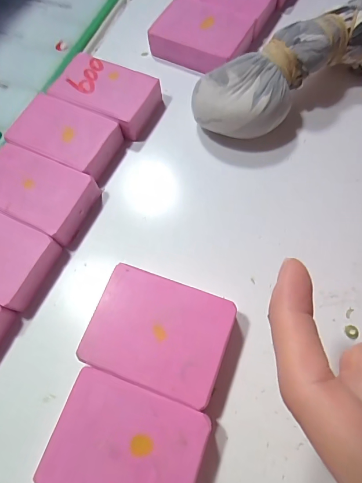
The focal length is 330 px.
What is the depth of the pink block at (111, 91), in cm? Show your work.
Edge pixels: (67, 66), (152, 114)
Physical size ≈ 7.0 cm
Apparent size = √((152 − 67)² + (114 − 66)²) = 98 px
Distance = focal length × physical size / apparent size = 330 × 7.0 / 98 = 23.6 cm
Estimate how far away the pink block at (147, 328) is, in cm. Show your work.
Edge pixels: (97, 306), (222, 359)
Physical size ≈ 7.2 cm
Apparent size = √((222 − 97)² + (359 − 306)²) = 136 px
Distance = focal length × physical size / apparent size = 330 × 7.2 / 136 = 17.5 cm
